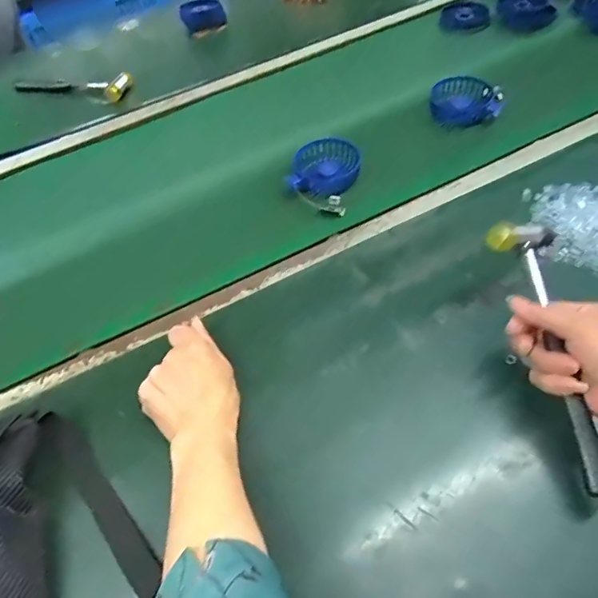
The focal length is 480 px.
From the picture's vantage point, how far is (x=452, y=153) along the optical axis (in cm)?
74.9

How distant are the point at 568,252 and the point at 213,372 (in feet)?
1.326

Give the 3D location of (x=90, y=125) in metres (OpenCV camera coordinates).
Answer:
(-0.345, -0.286, 0.792)

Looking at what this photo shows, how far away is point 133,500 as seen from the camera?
0.427 meters

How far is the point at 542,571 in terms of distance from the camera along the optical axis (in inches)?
15.36

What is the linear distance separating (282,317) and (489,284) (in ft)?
0.749

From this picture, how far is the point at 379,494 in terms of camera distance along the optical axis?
436 mm

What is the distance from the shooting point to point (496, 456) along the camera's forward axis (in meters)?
0.438

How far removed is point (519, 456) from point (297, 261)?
0.310 m

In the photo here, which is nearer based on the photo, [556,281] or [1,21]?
[556,281]

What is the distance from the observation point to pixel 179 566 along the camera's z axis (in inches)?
10.99

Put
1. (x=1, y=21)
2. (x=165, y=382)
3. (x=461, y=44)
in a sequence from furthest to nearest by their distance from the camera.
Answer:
(x=1, y=21) > (x=461, y=44) > (x=165, y=382)

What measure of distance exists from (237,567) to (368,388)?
22.8 cm

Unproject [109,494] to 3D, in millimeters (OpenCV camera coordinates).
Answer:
(-170, 176, 430)

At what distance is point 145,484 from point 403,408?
0.249 m

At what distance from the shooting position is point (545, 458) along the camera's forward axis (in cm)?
43.3

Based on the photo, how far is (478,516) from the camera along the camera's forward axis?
415mm

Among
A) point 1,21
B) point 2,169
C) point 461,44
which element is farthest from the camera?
point 1,21

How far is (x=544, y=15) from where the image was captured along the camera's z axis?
776mm

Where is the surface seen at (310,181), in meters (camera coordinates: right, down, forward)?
(0.015, -0.153, 0.623)

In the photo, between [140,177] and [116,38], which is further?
[140,177]

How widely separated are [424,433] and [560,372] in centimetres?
12.9

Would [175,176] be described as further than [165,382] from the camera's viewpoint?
Yes
